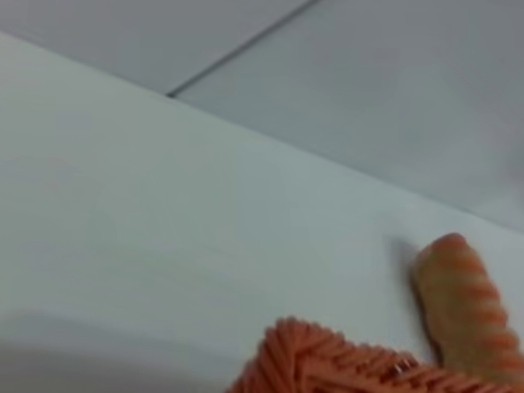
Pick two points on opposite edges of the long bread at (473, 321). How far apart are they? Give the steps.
Real span ≈ 4.8 cm
Edge pixels: (430, 340), (504, 309)
Apparent span = √((504 − 430)² + (340 − 309)²) = 80 px
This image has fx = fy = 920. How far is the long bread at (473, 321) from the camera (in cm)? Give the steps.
Depth = focal length × real span / apparent span = 920 × 4.8 / 80 = 55.2 cm
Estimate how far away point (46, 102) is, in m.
0.370
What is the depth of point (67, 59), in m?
0.397
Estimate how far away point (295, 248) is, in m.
0.484
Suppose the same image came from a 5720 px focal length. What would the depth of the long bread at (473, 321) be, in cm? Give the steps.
Depth = focal length × real span / apparent span = 5720 × 4.8 / 80 = 343.2 cm
